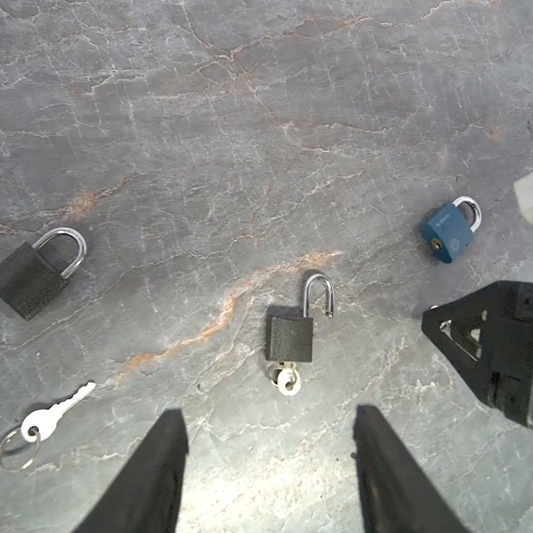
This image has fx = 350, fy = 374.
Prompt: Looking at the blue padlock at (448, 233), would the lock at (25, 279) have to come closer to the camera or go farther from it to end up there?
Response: farther

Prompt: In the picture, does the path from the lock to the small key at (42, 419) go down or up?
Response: down

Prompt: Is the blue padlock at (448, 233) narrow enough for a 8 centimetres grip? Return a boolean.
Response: true

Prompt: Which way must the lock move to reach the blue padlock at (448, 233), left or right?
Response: right

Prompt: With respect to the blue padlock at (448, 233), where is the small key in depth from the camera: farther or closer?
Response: closer

